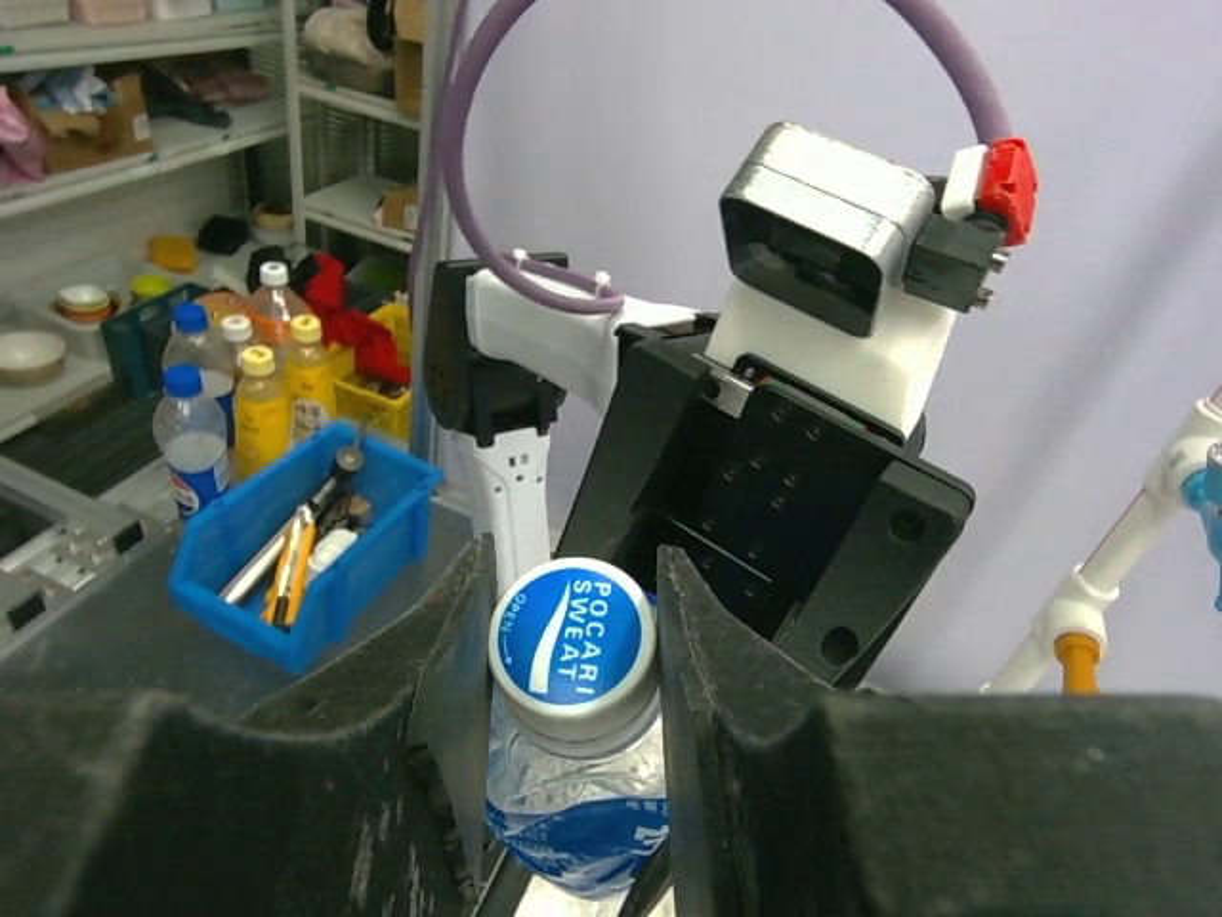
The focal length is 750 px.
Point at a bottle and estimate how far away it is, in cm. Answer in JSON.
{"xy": [188, 421], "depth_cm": 70.1}
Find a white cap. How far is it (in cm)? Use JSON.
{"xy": [575, 631], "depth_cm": 12.6}
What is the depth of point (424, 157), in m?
0.700
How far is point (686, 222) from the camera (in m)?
0.680
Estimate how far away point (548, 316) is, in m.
0.421
